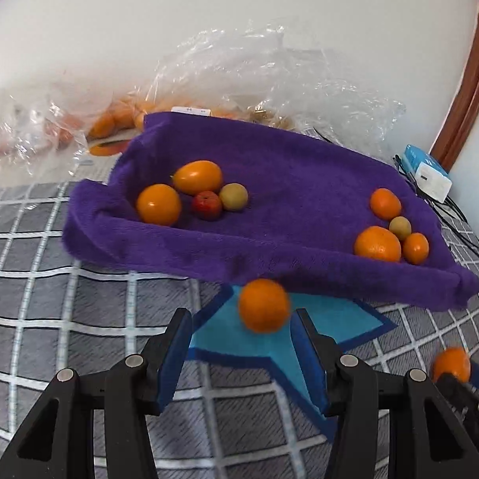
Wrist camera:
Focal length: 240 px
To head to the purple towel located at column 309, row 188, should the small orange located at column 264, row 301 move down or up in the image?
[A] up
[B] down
A
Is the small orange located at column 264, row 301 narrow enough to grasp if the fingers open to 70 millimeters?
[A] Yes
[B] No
A
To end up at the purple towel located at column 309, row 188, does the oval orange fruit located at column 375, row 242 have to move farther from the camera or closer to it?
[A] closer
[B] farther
B
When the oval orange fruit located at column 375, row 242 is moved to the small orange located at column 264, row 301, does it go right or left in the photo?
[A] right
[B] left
B
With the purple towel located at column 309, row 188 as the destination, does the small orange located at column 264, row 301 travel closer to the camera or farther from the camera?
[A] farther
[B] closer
A
